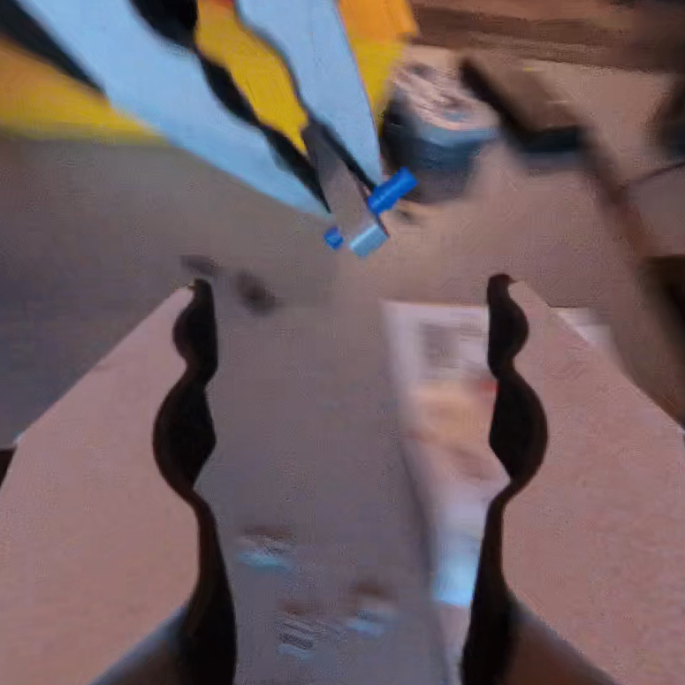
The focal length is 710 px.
- point x=103, y=565/the blue pin at x=390, y=189 closer to camera: point x=103, y=565
- distance from the blue pin at x=390, y=189 to point x=103, y=565: 11.5 centimeters
- camera-to-point x=80, y=402 distance: 10.1 centimeters
- point x=303, y=570 camera distance: 30.8 centimeters
- point x=292, y=277 camera distance: 42.6 centimeters
- estimated 3D distance, point x=80, y=402 to point x=292, y=277: 32.9 centimeters
- point x=553, y=620 or point x=96, y=3 in front: point x=553, y=620
- point x=289, y=43 camera distance: 16.4 centimeters
